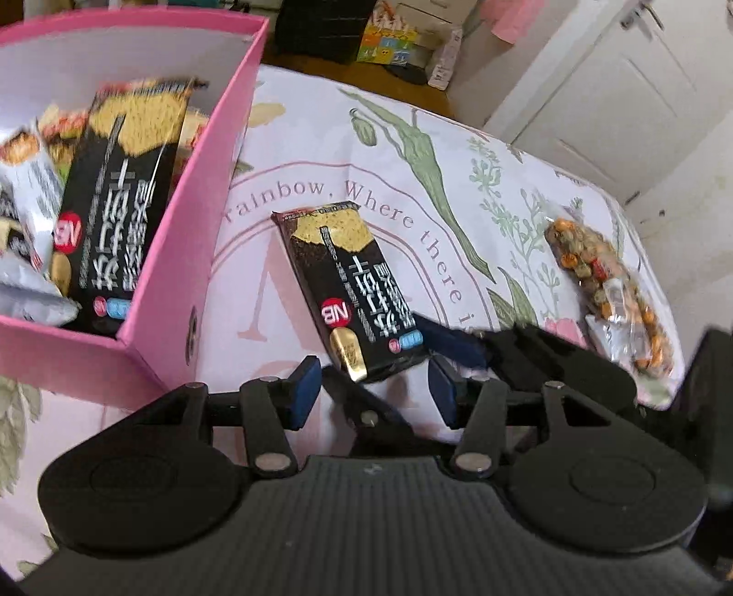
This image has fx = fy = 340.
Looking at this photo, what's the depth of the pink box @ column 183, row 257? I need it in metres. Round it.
0.09 metres

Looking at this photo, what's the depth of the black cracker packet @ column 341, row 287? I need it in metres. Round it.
0.19 metres

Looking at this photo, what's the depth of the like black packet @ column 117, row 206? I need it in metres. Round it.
0.10 metres

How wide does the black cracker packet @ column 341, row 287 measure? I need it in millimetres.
54 millimetres

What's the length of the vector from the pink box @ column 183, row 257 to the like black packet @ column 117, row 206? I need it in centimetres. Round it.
5 centimetres

